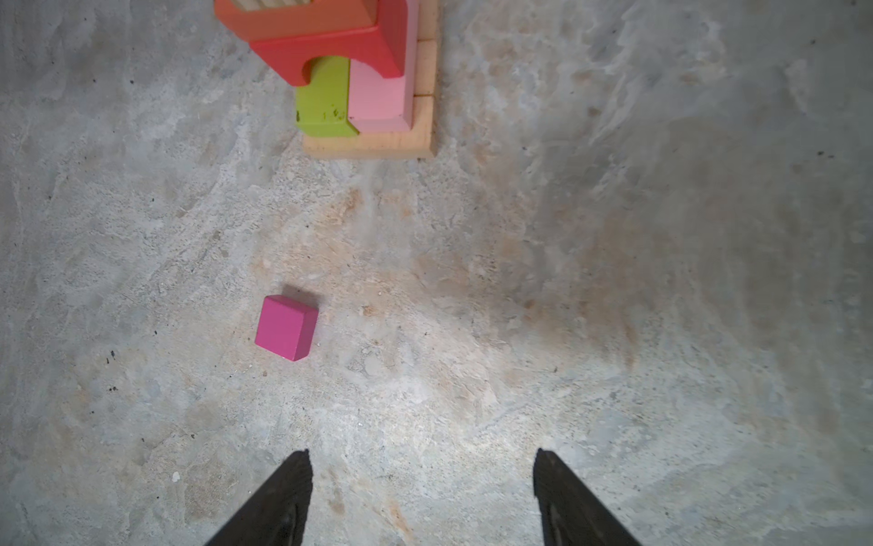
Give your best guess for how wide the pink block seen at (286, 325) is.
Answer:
Roughly 0.034m
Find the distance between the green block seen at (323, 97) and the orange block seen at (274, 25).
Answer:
Roughly 0.038m
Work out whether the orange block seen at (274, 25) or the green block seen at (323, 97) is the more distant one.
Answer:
The green block
